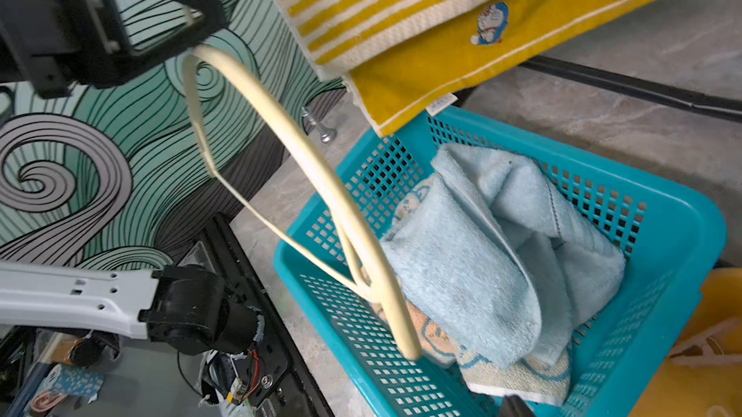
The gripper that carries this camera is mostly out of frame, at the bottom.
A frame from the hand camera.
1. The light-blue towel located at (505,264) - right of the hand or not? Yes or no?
Yes
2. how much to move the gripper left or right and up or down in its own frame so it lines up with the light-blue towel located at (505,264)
Right: 8.8cm and down: 6.8cm
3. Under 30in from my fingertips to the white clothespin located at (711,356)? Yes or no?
Yes
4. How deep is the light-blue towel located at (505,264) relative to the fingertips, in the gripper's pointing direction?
Approx. 17.8cm
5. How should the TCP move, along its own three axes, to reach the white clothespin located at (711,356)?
Right: 24.2cm, down: 11.6cm and forward: 13.1cm
